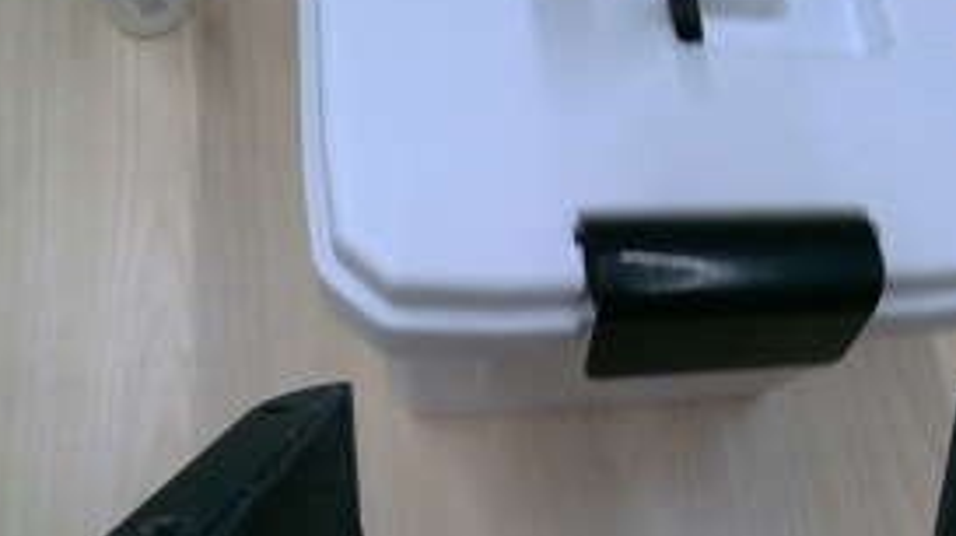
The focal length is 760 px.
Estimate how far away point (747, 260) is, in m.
0.165
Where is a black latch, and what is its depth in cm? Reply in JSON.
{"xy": [730, 292], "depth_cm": 16.5}
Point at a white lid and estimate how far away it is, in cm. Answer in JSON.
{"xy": [516, 106], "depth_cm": 16.7}
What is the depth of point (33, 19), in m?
0.307
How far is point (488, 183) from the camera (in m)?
0.160
